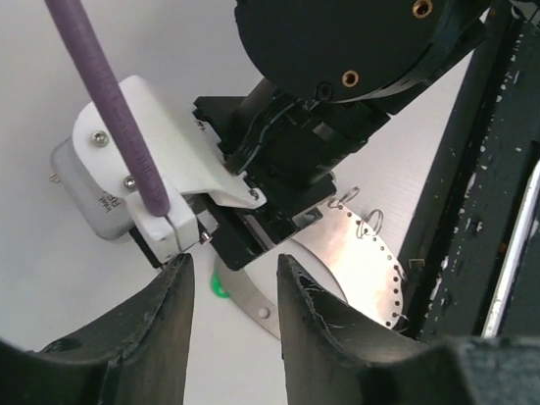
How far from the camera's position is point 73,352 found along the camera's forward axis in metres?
0.065

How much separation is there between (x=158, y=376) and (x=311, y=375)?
30 millimetres

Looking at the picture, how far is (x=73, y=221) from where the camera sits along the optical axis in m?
0.329

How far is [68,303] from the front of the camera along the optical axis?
1.027ft

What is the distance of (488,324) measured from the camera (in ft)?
1.143

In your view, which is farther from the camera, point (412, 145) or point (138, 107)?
point (412, 145)

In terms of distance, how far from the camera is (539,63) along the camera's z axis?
417 mm

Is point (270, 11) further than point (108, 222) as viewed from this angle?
No

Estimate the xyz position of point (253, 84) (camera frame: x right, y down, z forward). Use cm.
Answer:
(-1.6, -10.5, 37.8)

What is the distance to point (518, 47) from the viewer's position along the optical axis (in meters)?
0.419

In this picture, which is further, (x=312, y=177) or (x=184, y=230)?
(x=312, y=177)

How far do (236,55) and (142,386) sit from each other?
0.355m

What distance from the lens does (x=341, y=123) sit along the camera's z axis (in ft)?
0.611

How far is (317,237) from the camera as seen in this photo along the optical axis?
351 millimetres

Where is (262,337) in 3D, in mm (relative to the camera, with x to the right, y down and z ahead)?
(-7, 106, 326)

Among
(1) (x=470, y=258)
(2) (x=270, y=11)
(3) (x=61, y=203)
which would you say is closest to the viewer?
(2) (x=270, y=11)

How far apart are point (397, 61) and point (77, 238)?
294mm

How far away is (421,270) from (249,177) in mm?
225

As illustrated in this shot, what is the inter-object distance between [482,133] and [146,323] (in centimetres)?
38.7

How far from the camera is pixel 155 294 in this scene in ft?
0.335

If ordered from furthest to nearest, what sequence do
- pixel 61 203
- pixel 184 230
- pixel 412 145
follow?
pixel 412 145 → pixel 61 203 → pixel 184 230

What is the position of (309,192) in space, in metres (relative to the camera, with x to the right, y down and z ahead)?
(0.020, -0.005, 0.219)

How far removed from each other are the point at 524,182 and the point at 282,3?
1.152 ft
